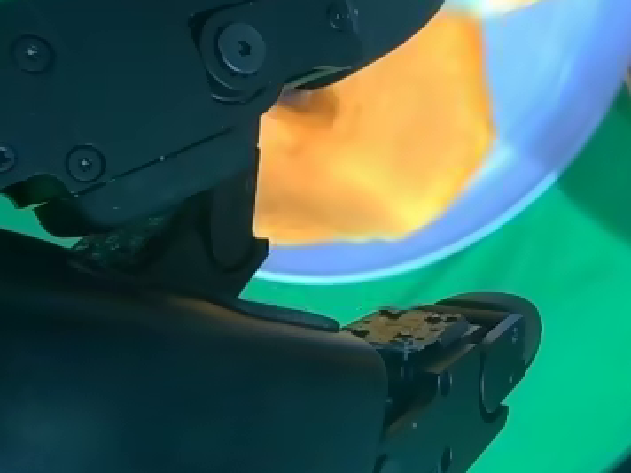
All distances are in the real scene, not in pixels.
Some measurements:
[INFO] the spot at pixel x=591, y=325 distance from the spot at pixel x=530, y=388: 51mm
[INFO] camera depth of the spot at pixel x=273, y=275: 273mm
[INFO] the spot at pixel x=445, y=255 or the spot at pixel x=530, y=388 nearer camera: The spot at pixel x=445, y=255
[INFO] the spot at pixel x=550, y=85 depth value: 258mm
